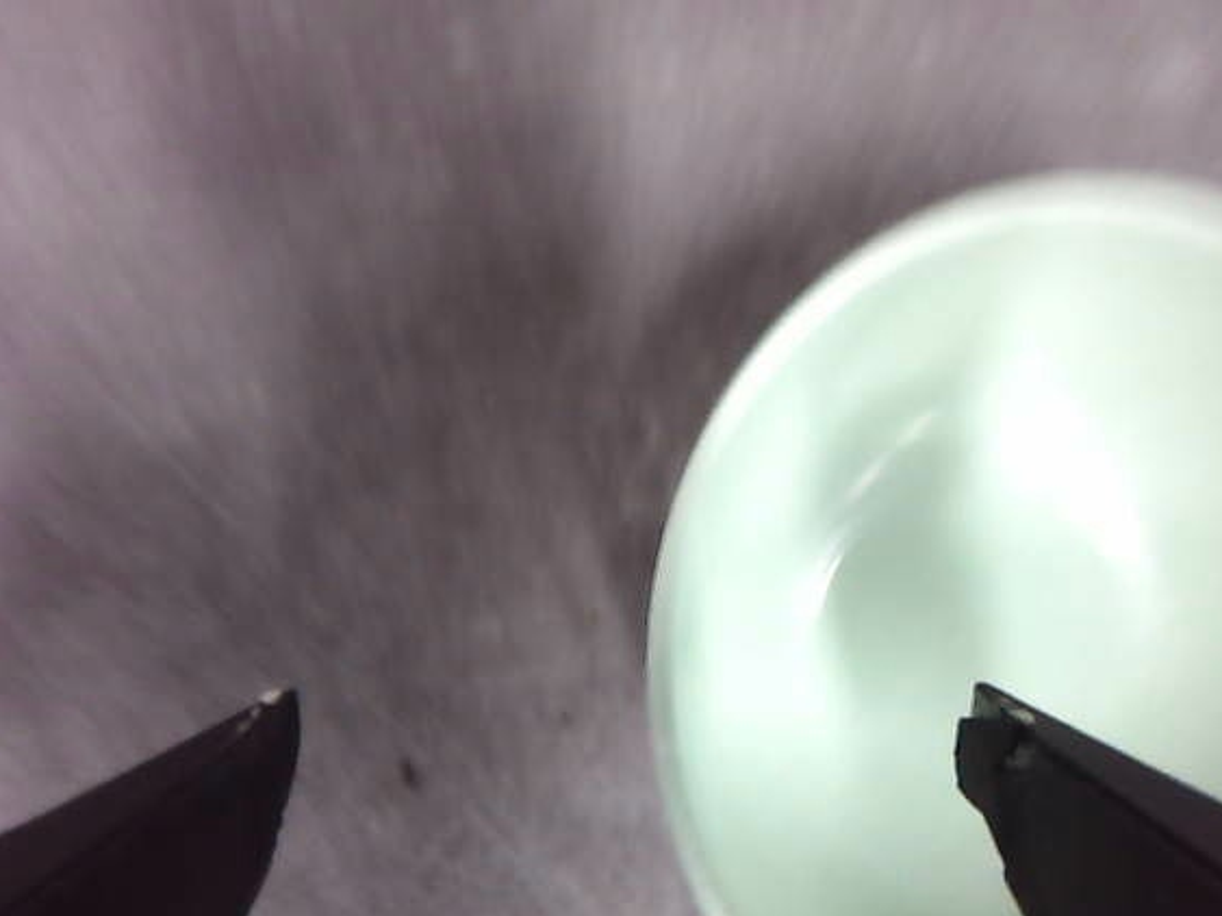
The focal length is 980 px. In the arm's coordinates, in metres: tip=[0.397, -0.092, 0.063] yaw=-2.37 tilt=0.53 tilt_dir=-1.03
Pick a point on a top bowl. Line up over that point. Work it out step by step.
Top bowl: at (1012, 456)
Going straight down, the gripper lands at: (598, 709)
Error right in the picture ≈ 0.079 m
Error up in the picture ≈ 0.048 m
Picture right, in the arm's axes = (cos(yaw), sin(yaw)) = (cos(-2.37), sin(-2.37)) = (-0.717, -0.697)
Picture up, in the arm's axes = (-sin(yaw), cos(yaw)) = (0.697, -0.717)
Move = error right * picture right + error up * picture up = 0.079 * (-0.717, -0.697) + 0.048 * (0.697, -0.717) = (-0.023, -0.089) m
New position = tip + move = (0.397, -0.092) + (-0.023, -0.089) = (0.374, -0.181) m
Length of the move = sqrt((-0.023)^2 + (-0.089)^2) = 0.092 m
Lined up to begin with (within 0.02 m)? 0.092 >= 0.02, so no
